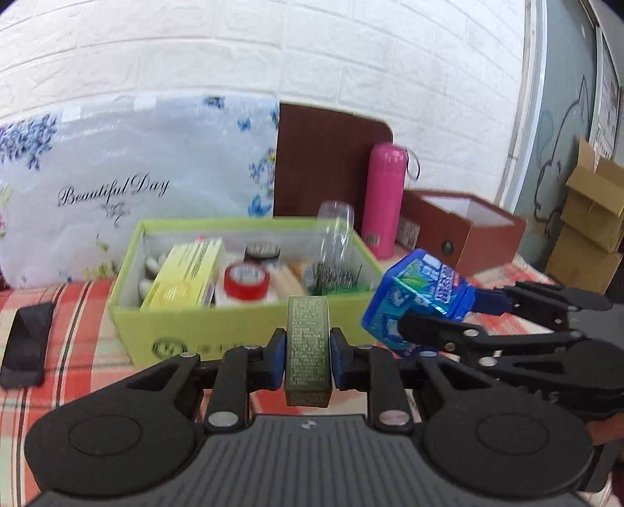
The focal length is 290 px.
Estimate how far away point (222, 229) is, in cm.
35.7
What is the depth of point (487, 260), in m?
0.496
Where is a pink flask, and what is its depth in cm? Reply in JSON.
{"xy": [389, 159], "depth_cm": 42.5}
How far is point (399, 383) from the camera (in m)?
0.077
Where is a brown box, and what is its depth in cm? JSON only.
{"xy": [471, 234], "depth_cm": 41.4}
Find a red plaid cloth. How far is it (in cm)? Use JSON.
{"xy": [85, 360], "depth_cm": 23.5}
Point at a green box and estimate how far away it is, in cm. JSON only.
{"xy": [152, 337], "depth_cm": 22.8}
